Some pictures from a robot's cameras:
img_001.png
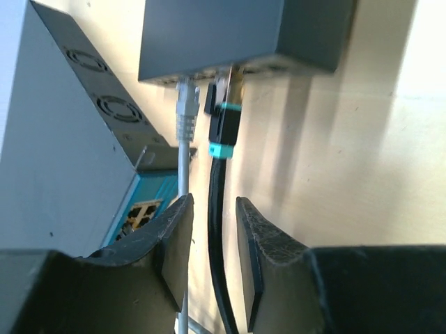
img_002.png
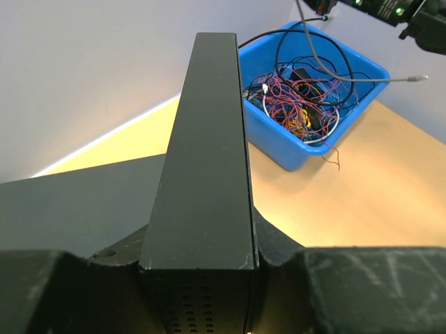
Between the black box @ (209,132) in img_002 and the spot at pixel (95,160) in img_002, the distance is 54.0 centimeters.
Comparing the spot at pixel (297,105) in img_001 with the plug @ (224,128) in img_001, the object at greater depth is the spot at pixel (297,105) in img_001.
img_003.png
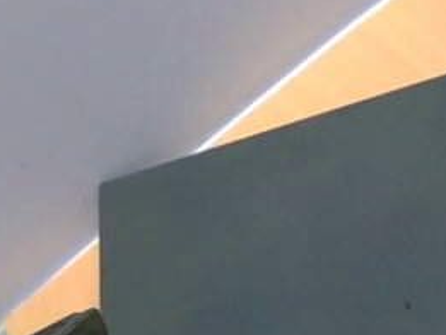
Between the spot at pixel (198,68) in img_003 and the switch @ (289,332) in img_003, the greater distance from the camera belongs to the spot at pixel (198,68) in img_003.
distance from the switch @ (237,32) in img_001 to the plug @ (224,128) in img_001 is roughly 3.8 centimeters
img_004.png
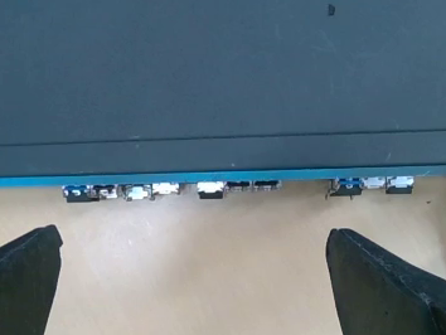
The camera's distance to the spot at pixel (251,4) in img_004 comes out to 23.6 centimeters.
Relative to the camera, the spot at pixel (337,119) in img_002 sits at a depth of 63.6 centimeters.
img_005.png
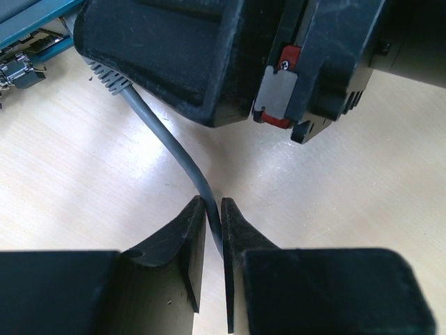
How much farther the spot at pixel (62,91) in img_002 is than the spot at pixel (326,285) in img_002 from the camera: 43.3 centimeters.
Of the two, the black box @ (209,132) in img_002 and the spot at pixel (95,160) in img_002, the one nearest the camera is the black box @ (209,132) in img_002.
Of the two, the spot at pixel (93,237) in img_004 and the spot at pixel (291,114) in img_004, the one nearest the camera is the spot at pixel (291,114) in img_004.
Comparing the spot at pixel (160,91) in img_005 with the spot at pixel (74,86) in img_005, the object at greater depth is the spot at pixel (74,86) in img_005.
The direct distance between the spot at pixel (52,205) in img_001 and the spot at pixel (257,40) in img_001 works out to 27.0 centimeters.
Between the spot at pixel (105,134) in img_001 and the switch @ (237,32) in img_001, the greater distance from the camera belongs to the spot at pixel (105,134) in img_001.
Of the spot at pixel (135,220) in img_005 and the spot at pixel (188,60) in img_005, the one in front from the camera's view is the spot at pixel (188,60) in img_005.
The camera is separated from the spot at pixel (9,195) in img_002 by 46.1 centimeters.
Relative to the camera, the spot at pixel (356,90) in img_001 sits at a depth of 12.7 centimeters.
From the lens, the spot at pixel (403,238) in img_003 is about 54.6 centimeters away.
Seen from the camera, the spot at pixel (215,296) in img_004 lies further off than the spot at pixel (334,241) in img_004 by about 12.4 centimeters.
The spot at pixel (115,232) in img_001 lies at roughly 19.7 centimeters from the camera.
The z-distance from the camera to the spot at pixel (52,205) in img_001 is 27.3 centimeters.
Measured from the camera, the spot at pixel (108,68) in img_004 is 23.8 centimeters away.
